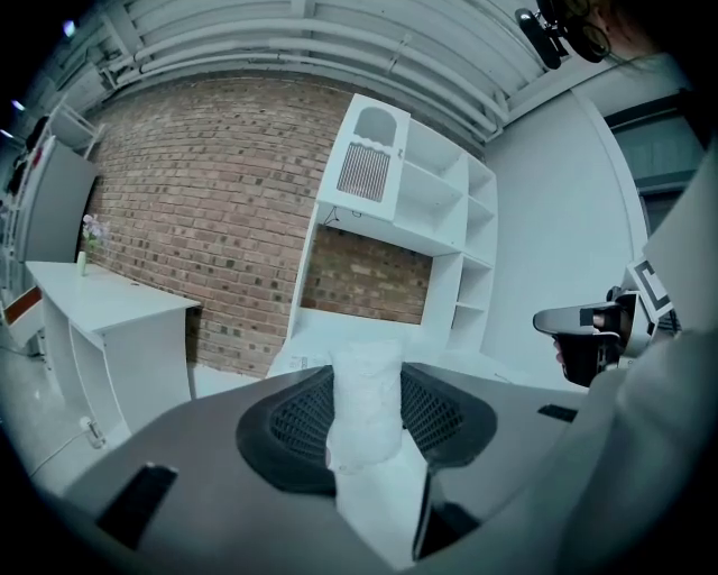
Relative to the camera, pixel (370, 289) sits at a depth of 94.3 centimetres.
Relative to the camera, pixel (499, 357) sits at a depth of 95.6 centimetres.
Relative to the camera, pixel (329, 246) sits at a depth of 86.7 centimetres.
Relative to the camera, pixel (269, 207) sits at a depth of 77.4 centimetres.
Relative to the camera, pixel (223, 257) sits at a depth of 72.4 centimetres.
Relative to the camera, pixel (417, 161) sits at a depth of 91.2 centimetres.
